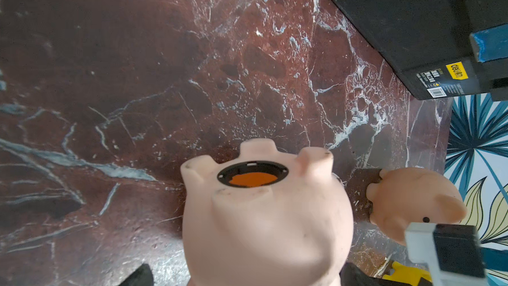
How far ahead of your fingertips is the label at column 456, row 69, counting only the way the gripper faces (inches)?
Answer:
10.1 inches
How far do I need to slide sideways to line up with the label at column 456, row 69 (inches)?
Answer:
right 12.5 inches
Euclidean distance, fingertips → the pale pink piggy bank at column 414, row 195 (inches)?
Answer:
11.2 inches
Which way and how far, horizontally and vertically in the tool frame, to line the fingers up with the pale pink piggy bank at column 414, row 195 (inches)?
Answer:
right 9.1 inches, then down 2.6 inches
